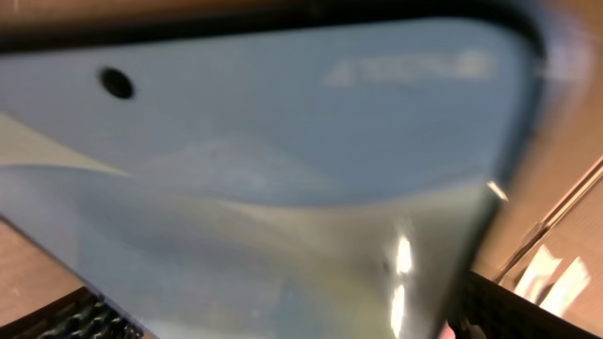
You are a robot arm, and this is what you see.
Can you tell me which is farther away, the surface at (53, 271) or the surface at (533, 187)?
surface at (533, 187)
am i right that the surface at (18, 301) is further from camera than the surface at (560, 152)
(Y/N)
N
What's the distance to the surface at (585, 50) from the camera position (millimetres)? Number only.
603
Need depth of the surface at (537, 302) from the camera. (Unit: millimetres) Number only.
790
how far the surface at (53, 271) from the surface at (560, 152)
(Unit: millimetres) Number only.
876
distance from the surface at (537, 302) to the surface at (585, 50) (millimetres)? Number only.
616
